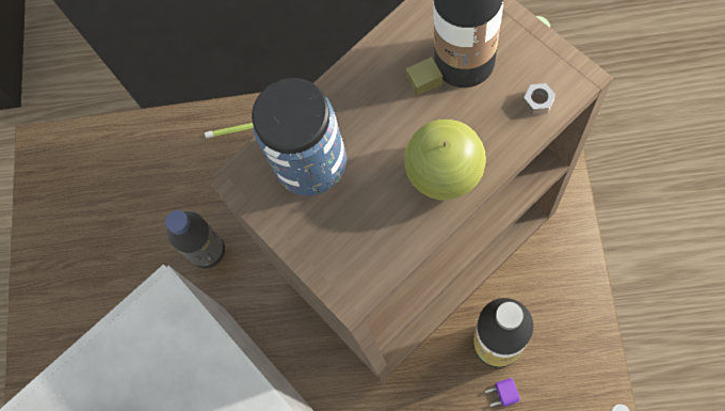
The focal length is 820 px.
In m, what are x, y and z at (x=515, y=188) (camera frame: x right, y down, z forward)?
(0.184, -0.021, 0.994)

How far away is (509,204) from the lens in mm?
988

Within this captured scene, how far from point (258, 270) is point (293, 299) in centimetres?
7.0

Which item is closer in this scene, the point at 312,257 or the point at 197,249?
the point at 312,257

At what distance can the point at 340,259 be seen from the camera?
771 mm

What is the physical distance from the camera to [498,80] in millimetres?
813

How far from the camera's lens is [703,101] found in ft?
7.253

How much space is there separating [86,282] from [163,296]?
0.353 m

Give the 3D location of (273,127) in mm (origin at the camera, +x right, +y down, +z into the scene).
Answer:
(-75, -65, 687)

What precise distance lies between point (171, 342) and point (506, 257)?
0.499 m

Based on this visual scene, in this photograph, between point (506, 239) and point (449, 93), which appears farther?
point (506, 239)

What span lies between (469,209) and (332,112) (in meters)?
0.166

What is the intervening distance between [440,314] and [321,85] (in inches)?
18.03

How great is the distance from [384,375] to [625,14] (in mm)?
1584

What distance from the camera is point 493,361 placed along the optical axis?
1.099 m

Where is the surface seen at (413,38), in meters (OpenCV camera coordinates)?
(0.051, -0.169, 0.836)

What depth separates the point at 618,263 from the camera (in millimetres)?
2098

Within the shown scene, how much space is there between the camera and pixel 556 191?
1.095 m

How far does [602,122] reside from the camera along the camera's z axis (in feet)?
7.280

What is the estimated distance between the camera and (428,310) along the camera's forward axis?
45.92 inches
